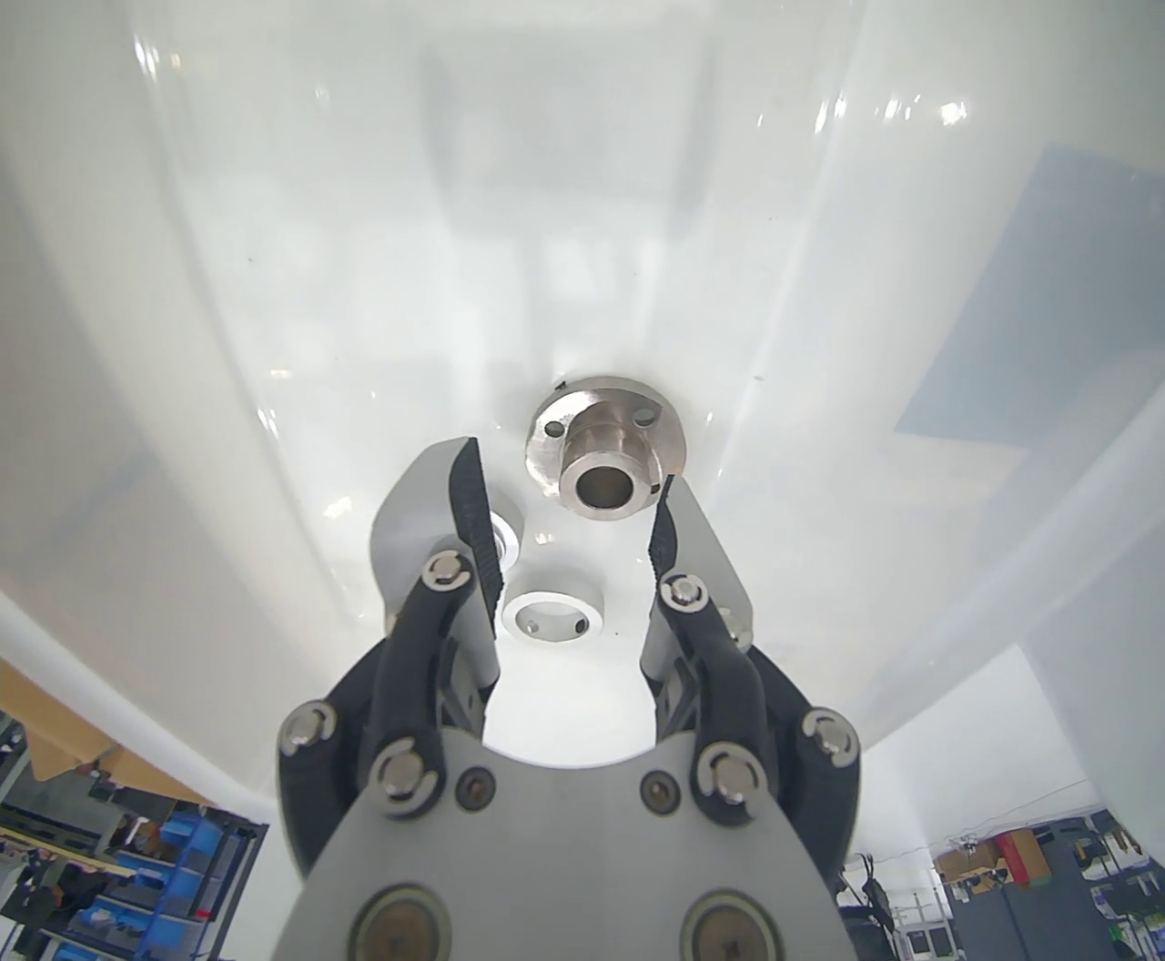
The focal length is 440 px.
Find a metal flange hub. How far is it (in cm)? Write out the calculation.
Position in the image: (602, 450)
Opposite edges: (558, 500), (653, 390)
Apparent size = √((653 − 558)² + (500 − 390)²) = 145 px
Actual size ≈ 4.7 cm
Distance from the camera = focal length × actual size / apparent size = 440 × 4.7 / 145 = 14.3 cm
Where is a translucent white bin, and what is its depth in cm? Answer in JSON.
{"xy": [275, 227], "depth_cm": 11.8}
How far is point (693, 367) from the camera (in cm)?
13.9
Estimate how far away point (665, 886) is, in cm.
5.0
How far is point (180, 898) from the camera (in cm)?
342.1
